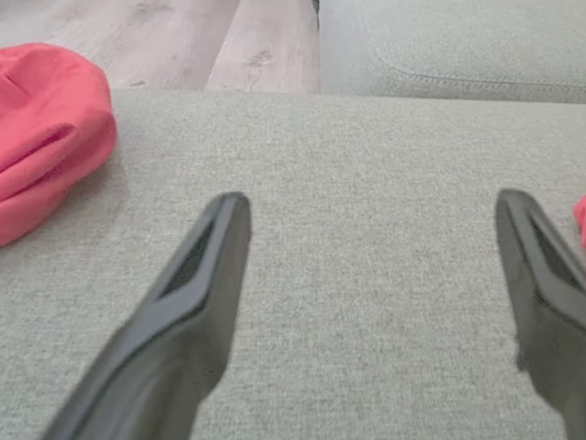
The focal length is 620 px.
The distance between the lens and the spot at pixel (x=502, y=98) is 646 mm.
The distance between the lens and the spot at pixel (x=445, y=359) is 229 mm.
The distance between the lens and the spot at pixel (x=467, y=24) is 716 mm.
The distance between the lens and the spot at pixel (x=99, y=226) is 295 mm.
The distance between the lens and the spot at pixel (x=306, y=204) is 312 mm.
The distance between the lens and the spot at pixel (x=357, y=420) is 210 mm.
